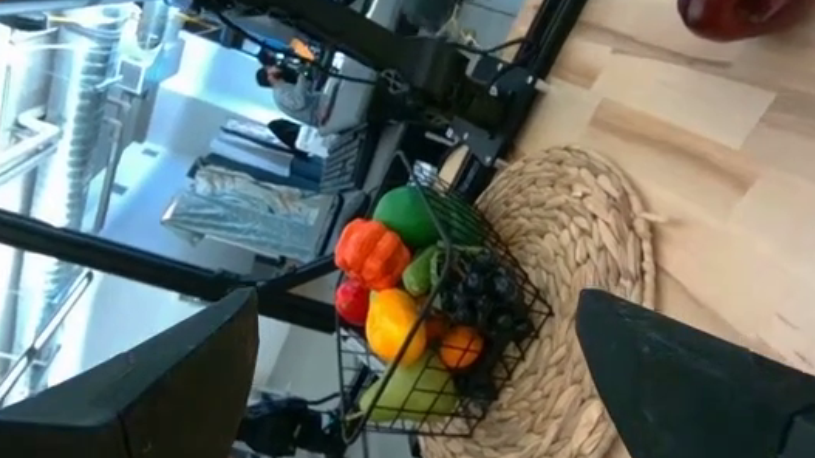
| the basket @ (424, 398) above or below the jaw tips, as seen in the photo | below |
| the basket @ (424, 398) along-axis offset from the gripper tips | 28 centimeters |
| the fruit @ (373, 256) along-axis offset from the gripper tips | 36 centimeters |
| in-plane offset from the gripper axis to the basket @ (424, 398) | 3 centimeters to the right and 26 centimeters down |
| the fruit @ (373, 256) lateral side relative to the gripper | left |
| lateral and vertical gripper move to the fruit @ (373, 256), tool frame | 2 centimeters to the left and 15 centimeters down |
